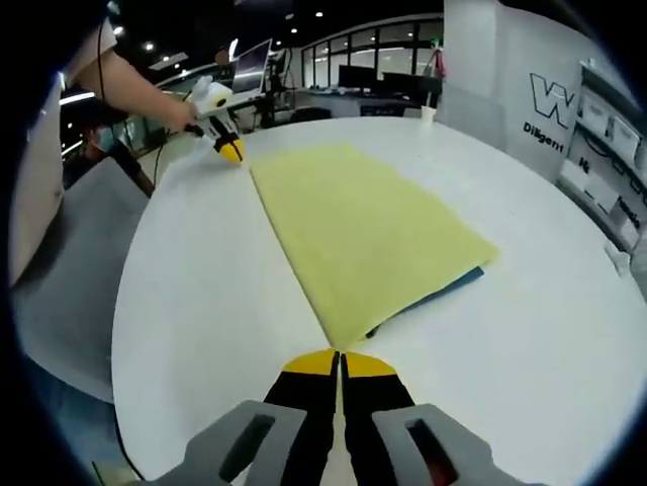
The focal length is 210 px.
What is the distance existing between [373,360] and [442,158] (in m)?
0.491

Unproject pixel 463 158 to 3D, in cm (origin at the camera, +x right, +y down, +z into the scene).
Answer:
(33.7, -25.0, 45.0)

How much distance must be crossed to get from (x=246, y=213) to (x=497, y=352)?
1.042 ft

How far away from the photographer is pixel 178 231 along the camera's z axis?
241 millimetres

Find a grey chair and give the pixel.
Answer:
[72, 263]

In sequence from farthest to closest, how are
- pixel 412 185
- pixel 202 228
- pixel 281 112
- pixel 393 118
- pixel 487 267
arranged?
pixel 281 112
pixel 393 118
pixel 412 185
pixel 202 228
pixel 487 267

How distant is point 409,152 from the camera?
1.430 feet

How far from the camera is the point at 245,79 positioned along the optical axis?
620 mm

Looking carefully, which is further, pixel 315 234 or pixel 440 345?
pixel 315 234

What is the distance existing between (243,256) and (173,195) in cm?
27.8

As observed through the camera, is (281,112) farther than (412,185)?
Yes

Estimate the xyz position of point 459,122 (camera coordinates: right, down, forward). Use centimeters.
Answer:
(66.6, -70.5, 84.7)

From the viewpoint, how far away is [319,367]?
8.6cm

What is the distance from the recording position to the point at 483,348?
132 millimetres

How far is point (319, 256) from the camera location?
20.3cm

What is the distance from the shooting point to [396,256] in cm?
19.8

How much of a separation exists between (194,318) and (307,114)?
290.8cm

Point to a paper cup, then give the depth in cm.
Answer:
[427,113], 73.2 cm

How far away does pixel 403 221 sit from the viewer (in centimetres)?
23.9
